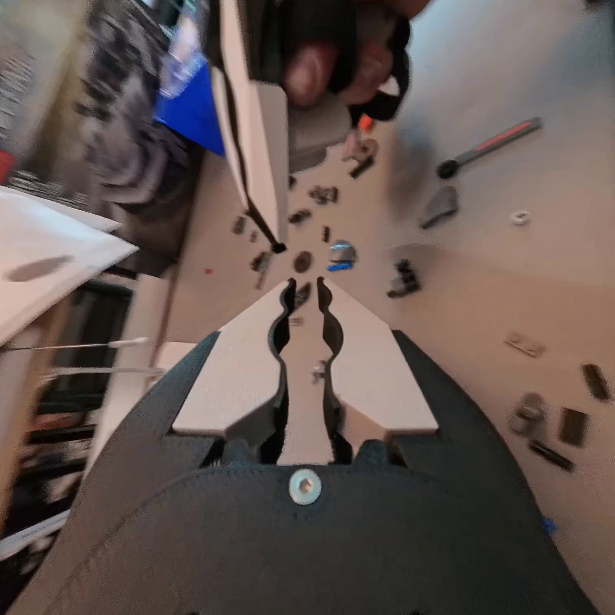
* **depth reading for the point at (89, 96):** 356 mm.
* **depth reading for the point at (27, 512):** 1328 mm.
* **depth reading for the point at (297, 95):** 113 mm.
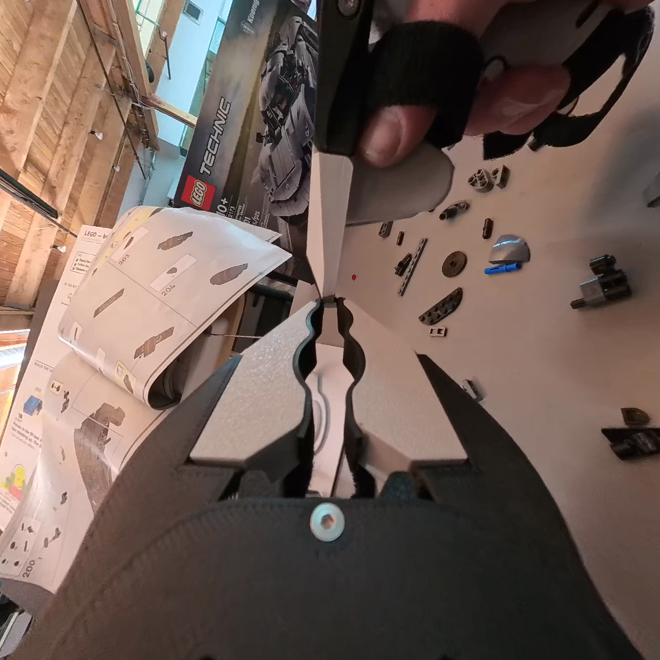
* **depth reading for the point at (537, 329):** 175 mm.
* **depth reading for the point at (542, 387):** 165 mm.
* **depth reading for the point at (591, 267):** 147 mm.
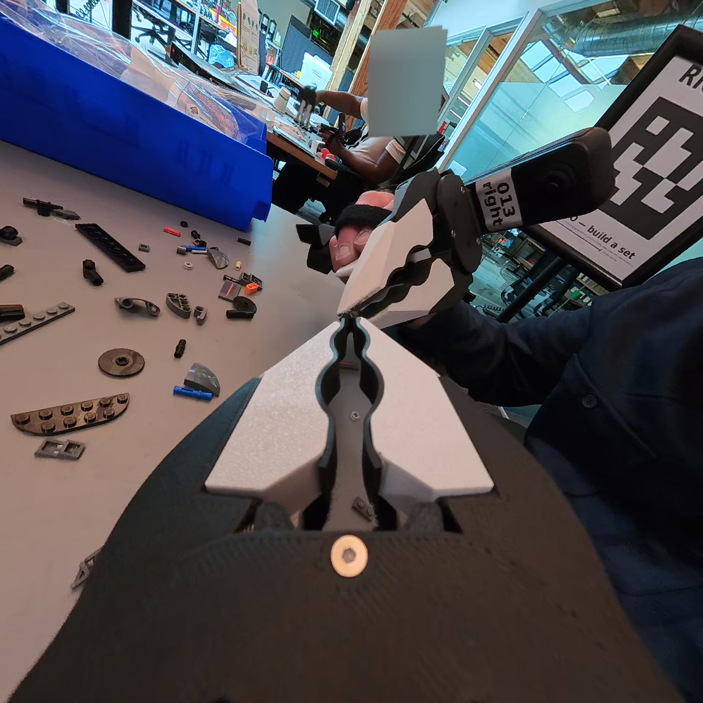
* **depth reading for the point at (69, 185):** 295 mm.
* **depth reading for the point at (153, 185):** 344 mm.
* **depth reading for the point at (682, 684):** 183 mm.
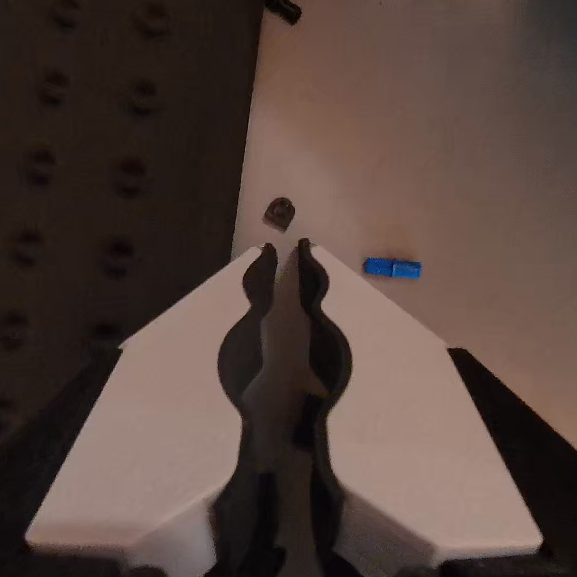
* **depth reading for the point at (36, 142):** 138 mm.
* **depth reading for the point at (1, 480):** 70 mm.
* **depth reading for the point at (97, 246):** 136 mm.
